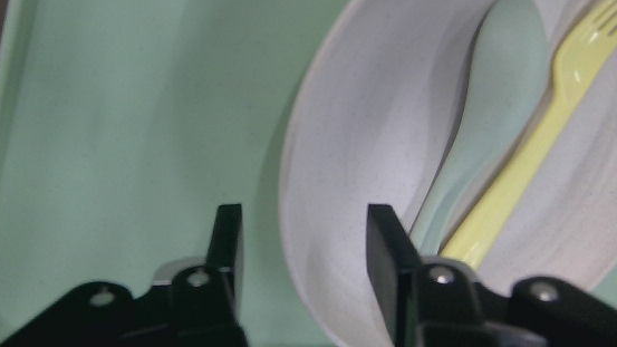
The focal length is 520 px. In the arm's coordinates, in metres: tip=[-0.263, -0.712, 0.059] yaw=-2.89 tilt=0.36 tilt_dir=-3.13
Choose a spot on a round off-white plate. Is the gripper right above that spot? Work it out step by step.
Round off-white plate: at (377, 106)
Where the gripper would land: (274, 199)
Offset right in the picture: about 0.048 m
Offset up in the picture: about 0.026 m
Picture right, in the arm's axes = (cos(yaw), sin(yaw)) = (cos(-2.89), sin(-2.89)) = (-0.969, -0.249)
Picture up, in the arm's axes = (-sin(yaw), cos(yaw)) = (0.249, -0.969)
Move = offset right * picture right + offset up * picture up = 0.048 * (-0.969, -0.249) + 0.026 * (0.249, -0.969) = (-0.040, -0.037) m
New position = tip + move = (-0.263, -0.712) + (-0.040, -0.037) = (-0.303, -0.749) m
Distance to move = sqrt((-0.040)^2 + (-0.037)^2) = 0.054 m
Lined up (within 0.02 m)? 0.054 >= 0.02, so no
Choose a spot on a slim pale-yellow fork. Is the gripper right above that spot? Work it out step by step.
Slim pale-yellow fork: at (588, 45)
Where the gripper would land: (274, 199)
Offset right in the picture: about 0.147 m
Offset up in the picture: about 0.044 m
Picture right, in the arm's axes = (cos(yaw), sin(yaw)) = (cos(-2.89), sin(-2.89)) = (-0.969, -0.249)
Picture up, in the arm's axes = (-sin(yaw), cos(yaw)) = (0.249, -0.969)
Move = offset right * picture right + offset up * picture up = 0.147 * (-0.969, -0.249) + 0.044 * (0.249, -0.969) = (-0.131, -0.079) m
New position = tip + move = (-0.263, -0.712) + (-0.131, -0.079) = (-0.394, -0.791) m
Distance to move = sqrt((-0.131)^2 + (-0.079)^2) = 0.153 m
Lined up (within 0.02 m)? 0.153 >= 0.02, so no
